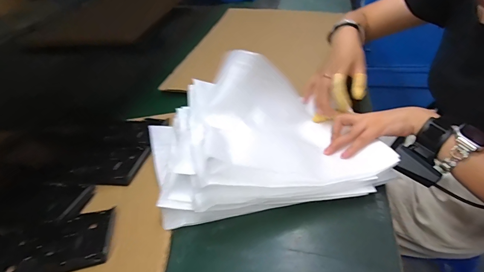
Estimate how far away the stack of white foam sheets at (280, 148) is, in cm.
42.6
